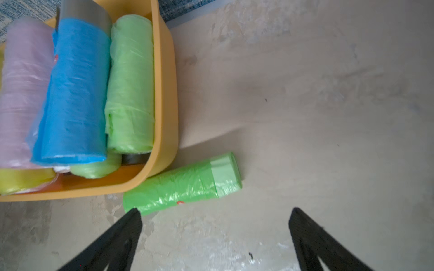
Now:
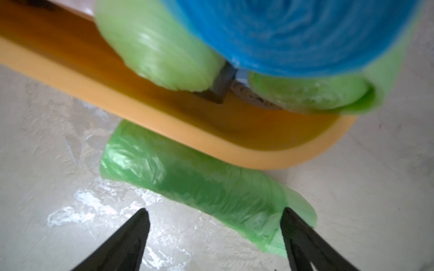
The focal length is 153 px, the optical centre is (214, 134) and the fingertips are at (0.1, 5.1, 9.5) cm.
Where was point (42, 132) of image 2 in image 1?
[99, 220]
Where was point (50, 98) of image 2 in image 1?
[98, 202]
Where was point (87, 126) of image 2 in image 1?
[112, 207]
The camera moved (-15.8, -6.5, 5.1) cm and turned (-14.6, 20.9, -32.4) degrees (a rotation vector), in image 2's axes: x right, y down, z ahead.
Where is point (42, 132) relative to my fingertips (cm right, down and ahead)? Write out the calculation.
Same point in image 1: (99, 220)
Lens distortion: small
With the camera's turn undone = (99, 220) rotated by (14.6, -20.9, 32.4) degrees = (-50, 82)
Parallax in x = -50 - 42 = -92 px
Pixels from centre = -50 - 214 = -264 px
Depth = (focal length * move right - pixels from centre * move ahead) / parallax = (153 * (-15.8) - (-264) * 5.1) / (-92) = (-2417.4 - (-1346.4)) / (-92) = -1071 / (-92) = 11.6 cm
Right of the camera = (x - centre x) * depth / focal length = (42 - 214) * 11.6 / 153 = -13.0 cm
Down from the camera = (y - centre y) * depth / focal length = (132 - 134) * 11.6 / 153 = -0.2 cm
Offset = (right, down, depth) - fingertips = (-13.0, -0.2, 11.6) - (0.1, 5.1, 9.5) = (-13.1, -5.3, 2.1) cm
Would closing now pinch that exact spot? no
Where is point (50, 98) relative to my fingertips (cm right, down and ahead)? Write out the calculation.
Same point in image 1: (98, 202)
Lens distortion: small
With the camera's turn undone = (98, 202) rotated by (14.6, -20.9, 32.4) degrees = (-43, 58)
Parallax in x = -43 - 50 = -93 px
Pixels from centre = -43 - 214 = -257 px
Depth = (focal length * move right - pixels from centre * move ahead) / parallax = (153 * (-15.8) - (-257) * 5.1) / (-93) = (-2417.4 - (-1310.7)) / (-93) = -1106.7 / (-93) = 11.9 cm
Right of the camera = (x - centre x) * depth / focal length = (50 - 214) * 11.9 / 153 = -12.8 cm
Down from the camera = (y - centre y) * depth / focal length = (98 - 134) * 11.9 / 153 = -2.8 cm
Offset = (right, down, depth) - fingertips = (-12.8, -2.8, 11.9) - (0.1, 5.1, 9.5) = (-12.9, -7.9, 2.4) cm
Would closing now pinch that exact spot? no
